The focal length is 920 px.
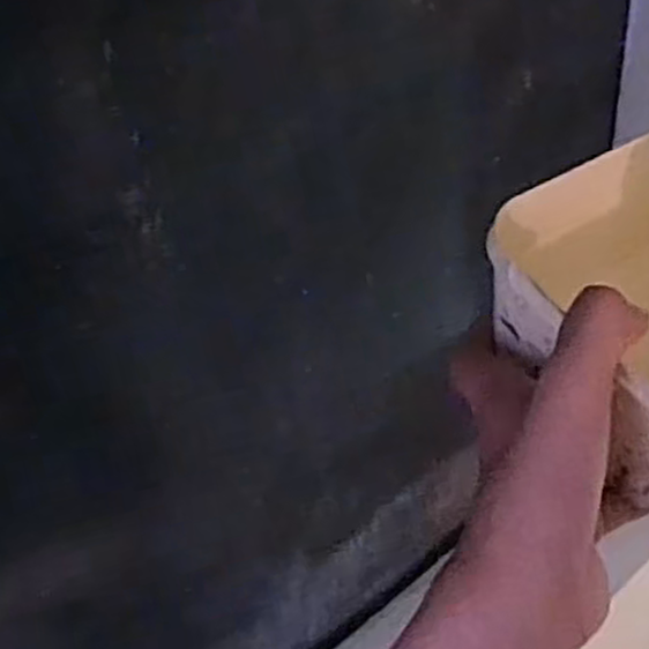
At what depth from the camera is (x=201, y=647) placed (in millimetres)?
861

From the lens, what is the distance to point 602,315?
0.313 m

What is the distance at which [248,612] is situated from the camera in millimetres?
871

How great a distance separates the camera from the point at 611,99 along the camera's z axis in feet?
2.315

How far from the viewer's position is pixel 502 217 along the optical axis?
38.1 centimetres

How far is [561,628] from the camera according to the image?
30.0cm

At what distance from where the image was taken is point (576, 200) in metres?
0.408

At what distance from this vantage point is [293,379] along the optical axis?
699mm

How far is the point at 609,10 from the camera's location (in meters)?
0.657
